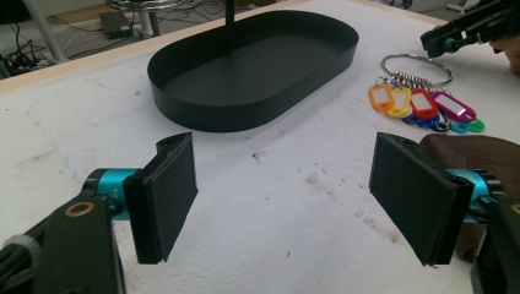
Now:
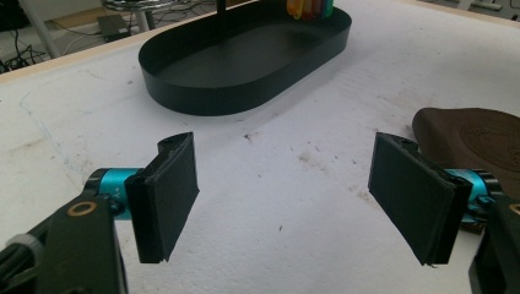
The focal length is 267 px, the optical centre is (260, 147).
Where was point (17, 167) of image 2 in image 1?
[25, 181]
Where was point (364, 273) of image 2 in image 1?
out of view
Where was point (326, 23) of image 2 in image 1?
[333, 38]
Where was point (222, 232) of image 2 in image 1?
[231, 256]
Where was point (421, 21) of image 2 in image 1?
hidden
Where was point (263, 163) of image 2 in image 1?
[270, 185]
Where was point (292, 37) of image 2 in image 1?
[299, 50]
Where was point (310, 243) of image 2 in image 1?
[318, 270]
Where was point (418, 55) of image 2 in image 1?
[423, 74]
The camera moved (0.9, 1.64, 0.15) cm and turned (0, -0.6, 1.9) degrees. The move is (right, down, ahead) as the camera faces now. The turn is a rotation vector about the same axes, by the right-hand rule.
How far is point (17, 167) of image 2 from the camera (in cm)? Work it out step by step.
In image 1: (25, 181)
Lens distortion: small
Without the rotation = (25, 181) rotated by (0, 0.6, -1.9) degrees = (31, 188)
Disparity in y = 188 − 167 = 21 px
Pixels from centre = 188 − 147 = 41 px
Depth = (focal length × move down − pixels from centre × move ahead) / disparity = (267 × 1.64 − 41 × 0.15) / 21 = (437.88 − 6.15) / 21 = 431.73 / 21 = 20.6 cm
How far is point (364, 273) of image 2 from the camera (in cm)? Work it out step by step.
In image 1: out of view, so can't triangulate
Estimated depth ≈ 14.8 cm
